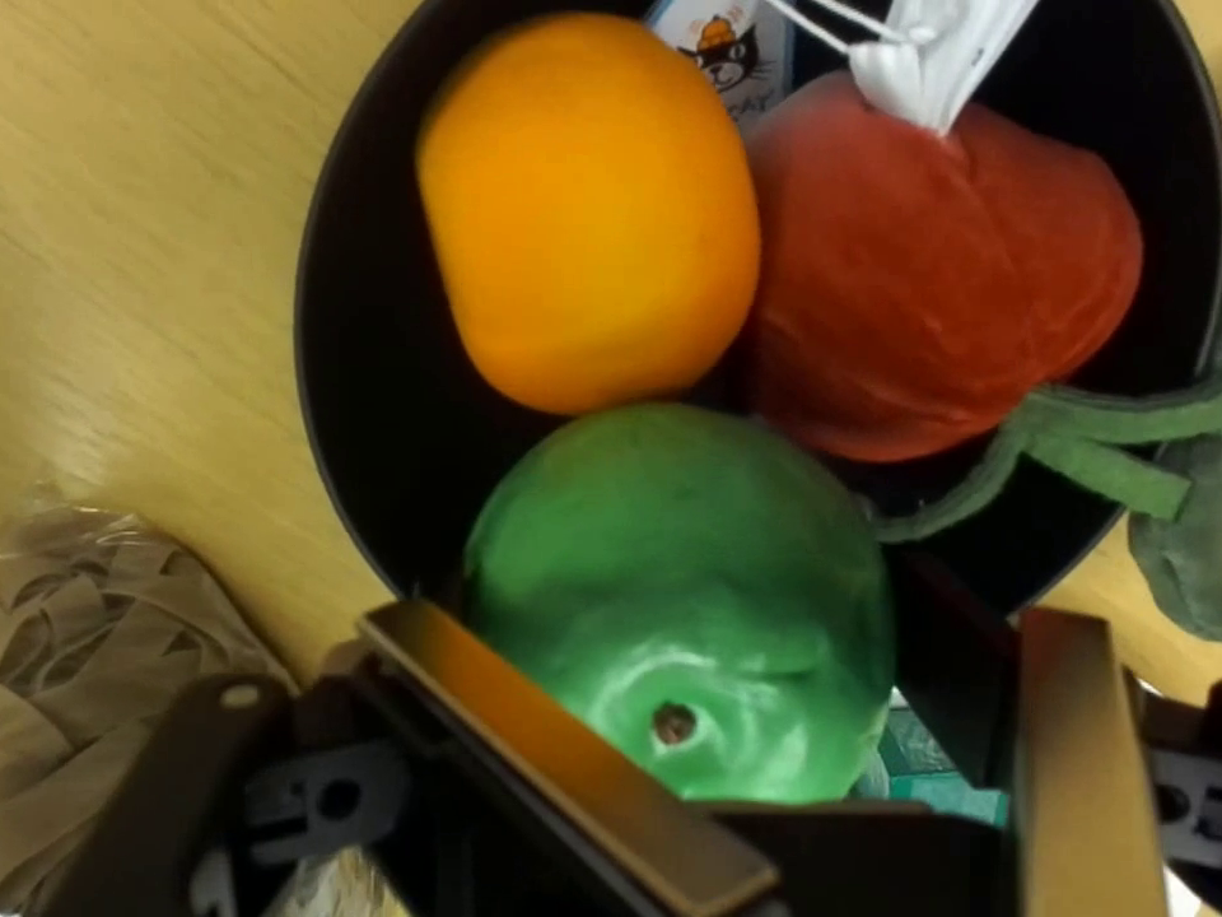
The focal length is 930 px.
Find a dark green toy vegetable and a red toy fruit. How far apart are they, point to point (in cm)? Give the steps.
Dark green toy vegetable: pixel (1202, 534), depth ≈ 19.1 cm
Red toy fruit: pixel (941, 266), depth ≈ 16.1 cm
Difference in the image plane ≈ 8.3 cm
Depth difference = 19.1 − 16.1 = 3.0 cm
Total distance = √(difference in the image plane² + depth difference²) = √(8.3² + 3.0²) = 8.8 cm
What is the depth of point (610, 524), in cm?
13.9
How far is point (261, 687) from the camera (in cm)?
11.0
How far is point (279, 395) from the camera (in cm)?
24.6
